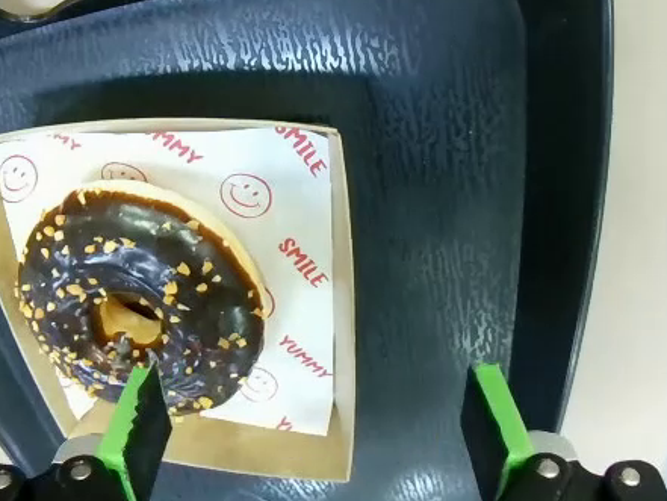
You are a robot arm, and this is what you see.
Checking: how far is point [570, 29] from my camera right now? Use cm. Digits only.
13.2
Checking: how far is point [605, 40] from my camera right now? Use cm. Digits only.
12.3
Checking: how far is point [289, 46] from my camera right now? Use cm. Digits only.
15.6
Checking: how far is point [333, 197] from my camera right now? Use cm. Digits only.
17.0
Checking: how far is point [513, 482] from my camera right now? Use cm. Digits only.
9.3
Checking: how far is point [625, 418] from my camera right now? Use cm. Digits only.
22.9
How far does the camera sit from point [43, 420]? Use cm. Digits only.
27.6
